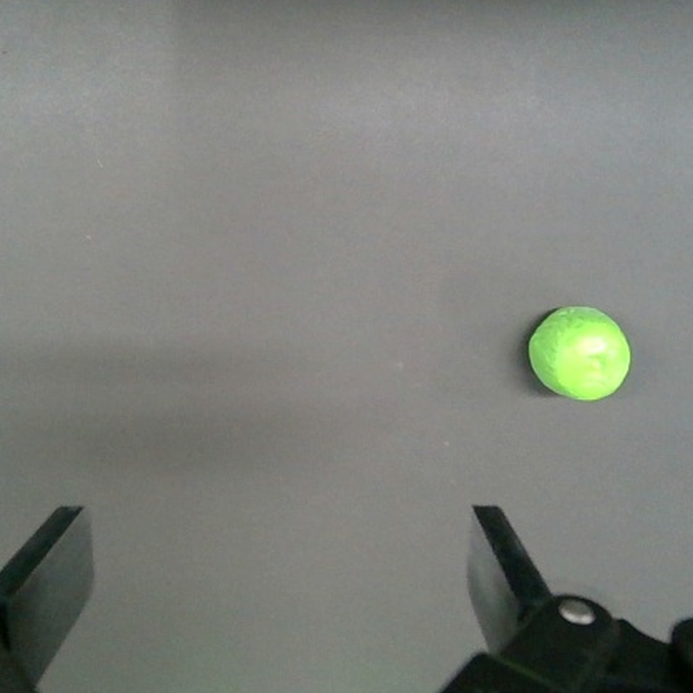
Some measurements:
In reality, the apple is 7.8cm wide.
